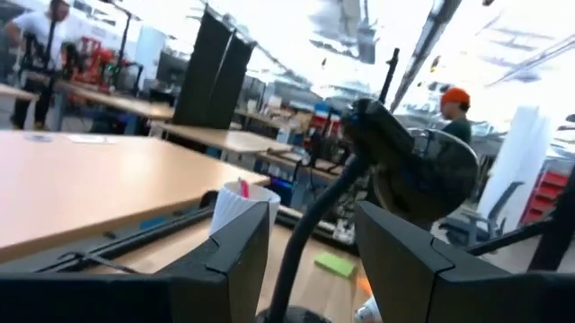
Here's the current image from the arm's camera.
- camera-to-spot at pixel (139,255) distance: 18 inches.
- distance camera to the spot at pixel (228,111): 116 inches.
- closer to camera (the spot at pixel (493,90) vs the spot at pixel (186,228)): The spot at pixel (186,228).
- range to the spot at pixel (541,230): 24 inches.
- depth at the spot at pixel (193,160): 50 inches.
- distance from camera to the spot at pixel (116,215): 23 inches.
- the spot at pixel (541,230) ↔ the spot at pixel (186,228) distance: 29 inches.
